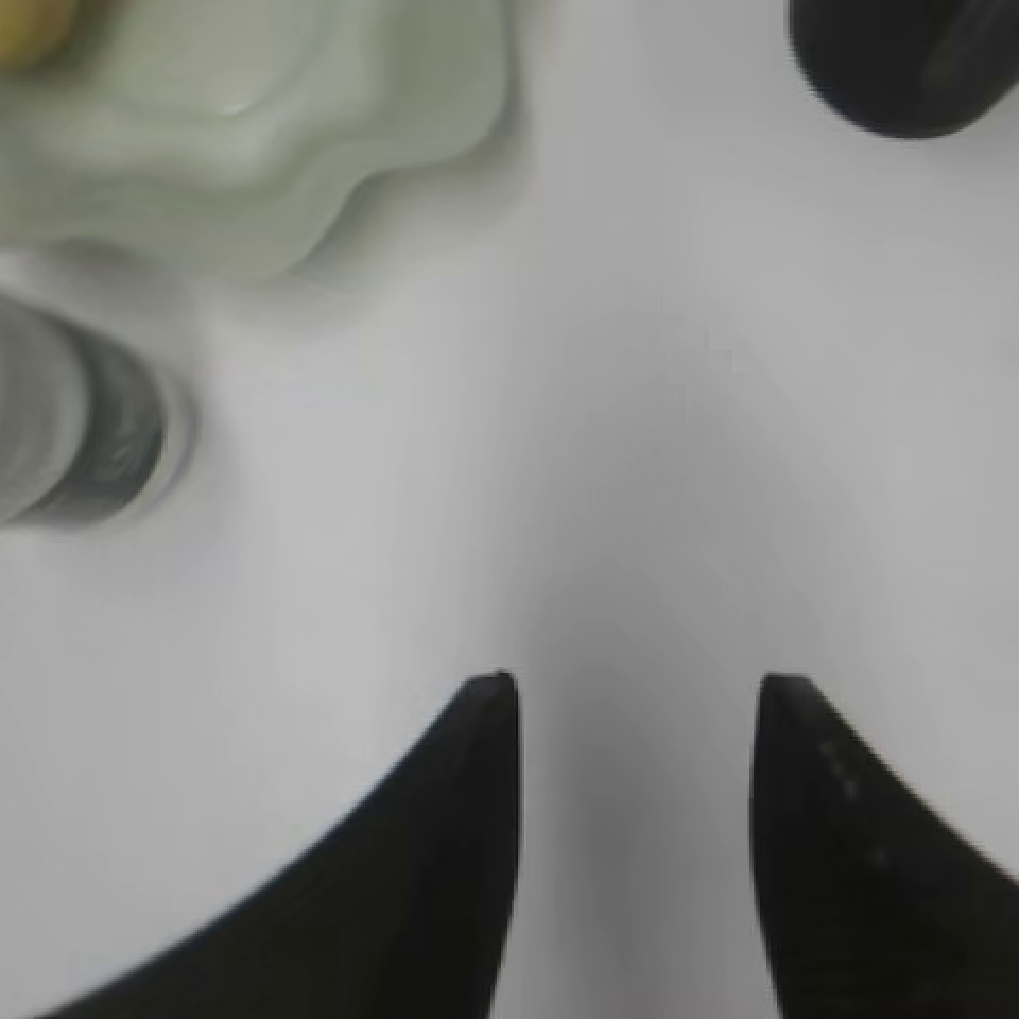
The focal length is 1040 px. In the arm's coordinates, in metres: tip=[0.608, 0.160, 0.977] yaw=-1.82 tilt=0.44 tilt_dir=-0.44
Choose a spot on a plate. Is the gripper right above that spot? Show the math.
Plate: at (253, 128)
Spot straight below the gripper: (562, 620)
Gap right in the image ~ -0.094 m
Gap up in the image ~ 0.144 m
Image right, in the arm's axes = (cos(yaw), sin(yaw)) = (cos(-1.82), sin(-1.82)) = (-0.247, -0.969)
Image up, in the arm's axes = (-sin(yaw), cos(yaw)) = (0.969, -0.247)
Move = gap right * image right + gap up * image up = -0.094 * (-0.247, -0.969) + 0.144 * (0.969, -0.247) = (0.163, 0.056) m
Target = tip + move = (0.608, 0.160) + (0.163, 0.056) = (0.771, 0.216) m
Distance to move = sqrt(0.163**2 + 0.056**2) = 0.172 m
Lined up (within 0.02 m)? 0.172 >= 0.02, so no
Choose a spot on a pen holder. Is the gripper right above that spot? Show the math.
Pen holder: at (930, 52)
Spot straight below the gripper: (562, 620)
Gap right in the image ~ 0.097 m
Gap up in the image ~ 0.161 m
Image right, in the arm's axes = (cos(yaw), sin(yaw)) = (cos(-1.82), sin(-1.82)) = (-0.247, -0.969)
Image up, in the arm's axes = (-sin(yaw), cos(yaw)) = (0.969, -0.247)
Move = gap right * image right + gap up * image up = 0.097 * (-0.247, -0.969) + 0.161 * (0.969, -0.247) = (0.132, -0.134) m
Target = tip + move = (0.608, 0.160) + (0.132, -0.134) = (0.740, 0.026) m
Distance to move = sqrt(0.132**2 + (-0.134)**2) = 0.188 m
Lined up (within 0.02 m)? 0.188 >= 0.02, so no
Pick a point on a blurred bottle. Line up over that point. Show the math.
Blurred bottle: at (39, 415)
Spot straight below the gripper: (562, 620)
Gap right in the image ~ -0.111 m
Gap up in the image ~ 0.048 m
Image right, in the arm's axes = (cos(yaw), sin(yaw)) = (cos(-1.82), sin(-1.82)) = (-0.247, -0.969)
Image up, in the arm's axes = (-sin(yaw), cos(yaw)) = (0.969, -0.247)
Move = gap right * image right + gap up * image up = -0.111 * (-0.247, -0.969) + 0.048 * (0.969, -0.247) = (0.074, 0.096) m
Target = tip + move = (0.608, 0.160) + (0.074, 0.096) = (0.682, 0.256) m
Distance to move = sqrt(0.074**2 + 0.096**2) = 0.121 m
Lined up before moving (within 0.02 m)? 0.121 >= 0.02, so no
